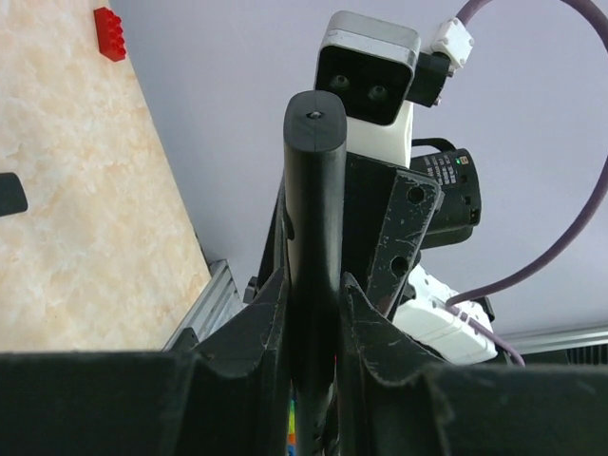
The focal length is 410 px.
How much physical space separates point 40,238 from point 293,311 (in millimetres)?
408

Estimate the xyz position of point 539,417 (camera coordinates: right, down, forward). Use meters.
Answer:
(0.019, 0.015, 0.032)

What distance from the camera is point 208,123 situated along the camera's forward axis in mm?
741

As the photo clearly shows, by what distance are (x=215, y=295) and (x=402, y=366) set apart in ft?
2.40

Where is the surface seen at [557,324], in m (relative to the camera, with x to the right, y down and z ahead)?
(0.508, 0.193, 0.806)

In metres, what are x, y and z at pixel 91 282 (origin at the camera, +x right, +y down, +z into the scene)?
(-0.246, 0.063, 0.479)

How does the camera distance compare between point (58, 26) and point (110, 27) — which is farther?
point (110, 27)

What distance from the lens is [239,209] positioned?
0.80 meters

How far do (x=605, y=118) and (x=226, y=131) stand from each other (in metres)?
0.64

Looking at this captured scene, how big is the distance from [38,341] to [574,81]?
31.73 inches

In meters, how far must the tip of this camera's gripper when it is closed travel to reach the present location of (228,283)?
0.72

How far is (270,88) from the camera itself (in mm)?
705

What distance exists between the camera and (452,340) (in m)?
0.41

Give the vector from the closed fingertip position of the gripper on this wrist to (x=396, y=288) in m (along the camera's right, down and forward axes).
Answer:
(0.038, 0.008, 0.034)

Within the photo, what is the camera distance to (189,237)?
2.393 ft

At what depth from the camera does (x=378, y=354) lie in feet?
0.26

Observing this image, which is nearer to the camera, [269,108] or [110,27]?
[110,27]

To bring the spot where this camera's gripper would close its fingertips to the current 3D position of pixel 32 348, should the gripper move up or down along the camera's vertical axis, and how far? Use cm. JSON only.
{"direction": "down", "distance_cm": 9.4}

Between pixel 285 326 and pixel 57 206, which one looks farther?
pixel 57 206

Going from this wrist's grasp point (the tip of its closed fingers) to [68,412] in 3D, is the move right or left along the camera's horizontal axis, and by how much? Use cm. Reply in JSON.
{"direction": "left", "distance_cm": 2.2}

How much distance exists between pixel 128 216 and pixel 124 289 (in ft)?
0.34

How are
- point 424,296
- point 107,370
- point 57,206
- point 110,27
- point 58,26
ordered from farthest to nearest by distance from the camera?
point 110,27 → point 58,26 → point 57,206 → point 424,296 → point 107,370

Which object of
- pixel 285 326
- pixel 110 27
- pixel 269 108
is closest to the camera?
pixel 285 326

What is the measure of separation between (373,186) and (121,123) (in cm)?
51.8

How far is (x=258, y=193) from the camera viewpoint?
2.566ft

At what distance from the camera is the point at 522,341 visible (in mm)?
816

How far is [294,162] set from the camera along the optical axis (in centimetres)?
8.7
